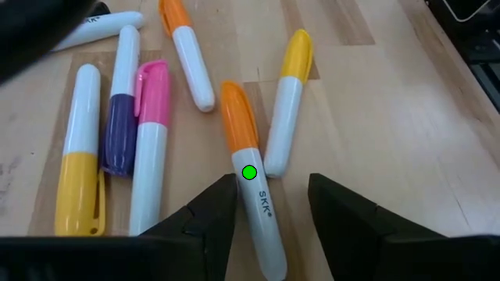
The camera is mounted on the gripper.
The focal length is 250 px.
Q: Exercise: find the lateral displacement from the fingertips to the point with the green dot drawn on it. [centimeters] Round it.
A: left by 1cm
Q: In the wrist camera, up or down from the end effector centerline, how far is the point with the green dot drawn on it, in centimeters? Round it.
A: up by 1cm
